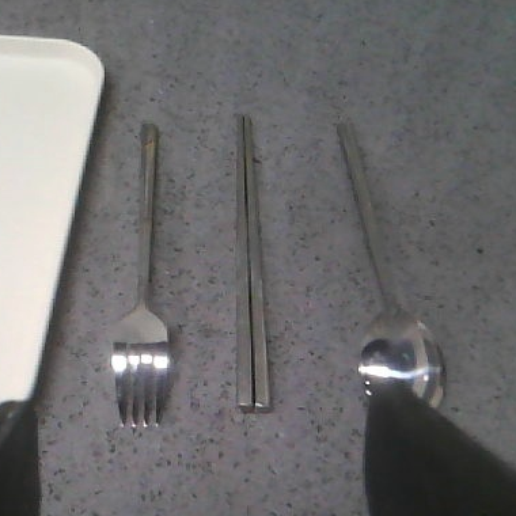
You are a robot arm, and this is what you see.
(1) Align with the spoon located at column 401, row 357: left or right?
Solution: Going by the photo, right.
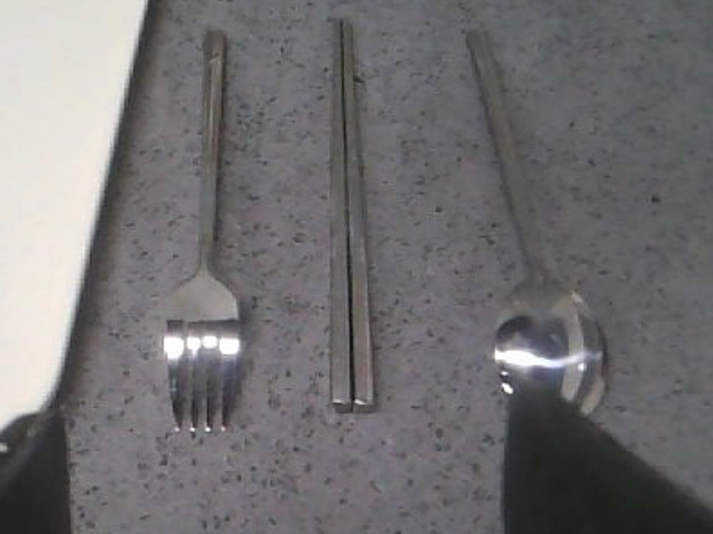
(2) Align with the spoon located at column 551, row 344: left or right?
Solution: Going by the photo, right.
